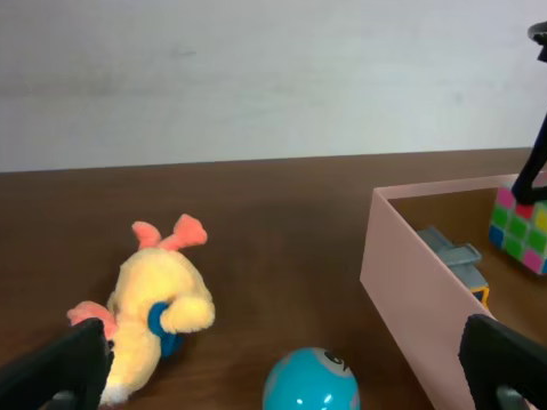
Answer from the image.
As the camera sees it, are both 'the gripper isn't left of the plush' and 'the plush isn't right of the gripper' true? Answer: yes
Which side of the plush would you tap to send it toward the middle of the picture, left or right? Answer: left
